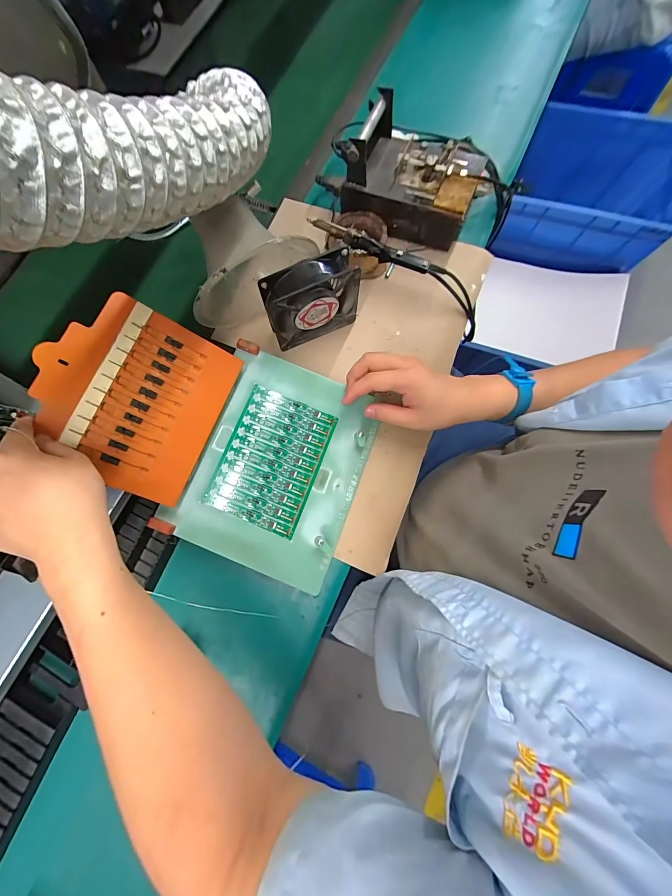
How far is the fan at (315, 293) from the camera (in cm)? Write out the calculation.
Endpoints: (265, 313), (360, 273)
Real size ≈ 13.7 cm
Size in pixels = √((360 - 265)² + (313 - 273)²) = 103 px
Focal length ≈ 340 px
Distance from the camera = focal length × real size / size in pixels = 340 × 13.7 / 103 = 45.2 cm
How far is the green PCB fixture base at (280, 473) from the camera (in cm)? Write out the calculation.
Endpoints: (316, 373), (234, 561)
Real size ≈ 26.3 cm
Size in pixels = √((316 - 234)² + (561 - 373)²) = 205 px
Distance from the camera = focal length × real size / size in pixels = 340 × 26.3 / 205 = 43.6 cm
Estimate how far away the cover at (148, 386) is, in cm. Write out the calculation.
Endpoints: (35, 346), (207, 443)
Real size ≈ 22.6 cm
Size in pixels = √((207 - 35)² + (443 - 346)²) = 197 px
Distance from the camera = focal length × real size / size in pixels = 340 × 22.6 / 197 = 39.0 cm
